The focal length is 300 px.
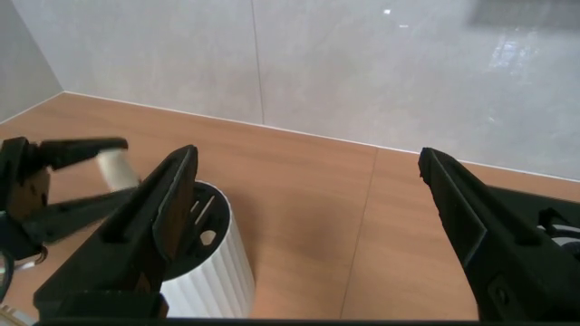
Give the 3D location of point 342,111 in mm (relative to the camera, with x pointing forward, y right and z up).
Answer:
(692, 125, 123)

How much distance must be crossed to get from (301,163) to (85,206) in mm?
499

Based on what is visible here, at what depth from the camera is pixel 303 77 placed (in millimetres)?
673

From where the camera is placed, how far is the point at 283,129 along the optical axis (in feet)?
2.624

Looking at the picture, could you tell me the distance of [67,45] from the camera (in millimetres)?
896

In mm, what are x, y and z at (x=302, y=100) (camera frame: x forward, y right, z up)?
(713, 32, 155)

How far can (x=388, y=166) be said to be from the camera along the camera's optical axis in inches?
26.48

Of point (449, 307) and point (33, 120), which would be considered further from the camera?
point (33, 120)

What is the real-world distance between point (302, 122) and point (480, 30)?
0.410 m

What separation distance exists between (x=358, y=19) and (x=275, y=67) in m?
0.212

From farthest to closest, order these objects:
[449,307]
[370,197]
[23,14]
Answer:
[23,14] → [370,197] → [449,307]

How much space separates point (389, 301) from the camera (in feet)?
1.537

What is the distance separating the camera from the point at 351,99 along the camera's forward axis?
66.3 cm

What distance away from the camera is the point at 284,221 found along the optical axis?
60.6 cm

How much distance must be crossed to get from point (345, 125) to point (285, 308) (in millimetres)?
426

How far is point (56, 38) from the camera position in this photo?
0.893 m

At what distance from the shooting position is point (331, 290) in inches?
19.32

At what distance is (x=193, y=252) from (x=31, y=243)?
0.442 feet

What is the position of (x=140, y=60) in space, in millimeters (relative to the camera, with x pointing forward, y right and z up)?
(821, -416, 292)

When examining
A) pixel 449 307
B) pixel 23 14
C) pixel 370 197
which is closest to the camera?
pixel 449 307

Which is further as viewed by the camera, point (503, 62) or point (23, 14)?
point (23, 14)

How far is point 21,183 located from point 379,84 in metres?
0.587
